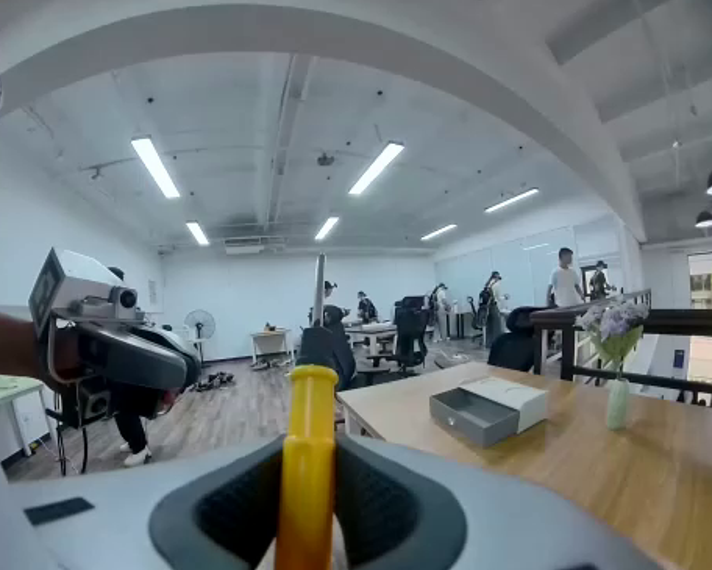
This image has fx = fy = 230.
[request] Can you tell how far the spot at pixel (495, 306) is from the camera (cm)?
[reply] It's 471.7 cm away.
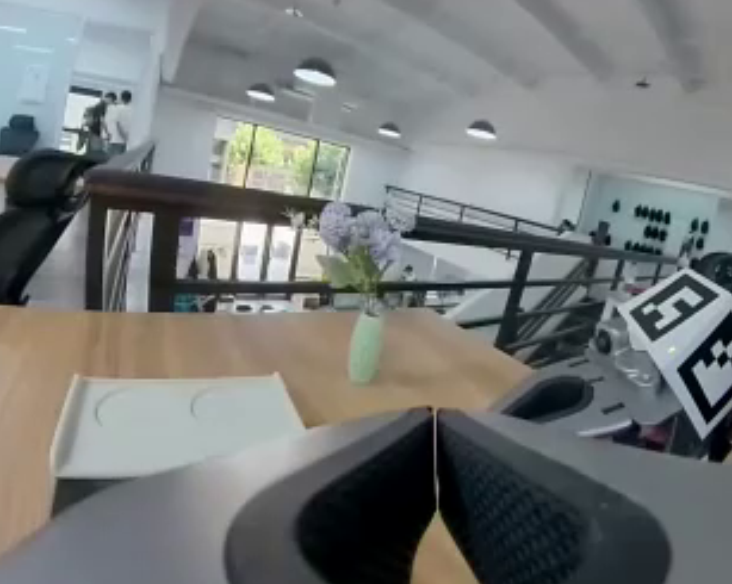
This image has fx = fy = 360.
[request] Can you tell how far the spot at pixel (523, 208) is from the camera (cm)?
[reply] It's 547.0 cm away.
